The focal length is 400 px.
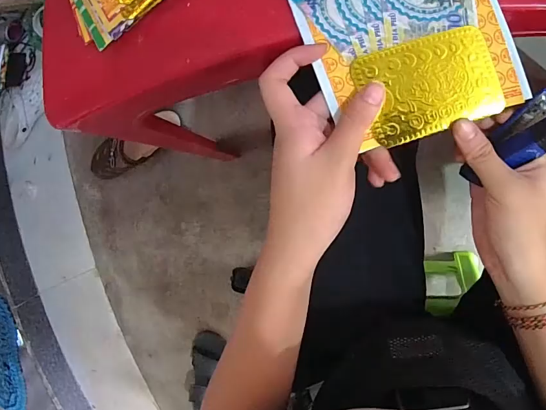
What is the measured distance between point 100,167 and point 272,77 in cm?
74.2

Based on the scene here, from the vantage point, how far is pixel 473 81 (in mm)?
234

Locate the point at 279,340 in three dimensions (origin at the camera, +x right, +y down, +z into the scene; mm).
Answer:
(3, 96, 275)

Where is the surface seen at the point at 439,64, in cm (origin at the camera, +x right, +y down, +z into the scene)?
(10.4, -9.8, 23.9)

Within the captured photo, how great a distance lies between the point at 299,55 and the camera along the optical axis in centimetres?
25.4

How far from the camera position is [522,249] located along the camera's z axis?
0.750ft

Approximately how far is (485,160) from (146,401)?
41.36 inches

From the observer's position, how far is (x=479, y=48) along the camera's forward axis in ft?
0.750

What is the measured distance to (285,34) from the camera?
266mm

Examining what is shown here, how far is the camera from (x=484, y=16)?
0.223m

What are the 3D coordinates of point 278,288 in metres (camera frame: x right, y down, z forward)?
(0.003, 0.054, 0.258)

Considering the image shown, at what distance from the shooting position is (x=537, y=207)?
224mm

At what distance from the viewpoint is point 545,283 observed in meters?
0.228

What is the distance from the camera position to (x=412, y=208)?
0.360 meters
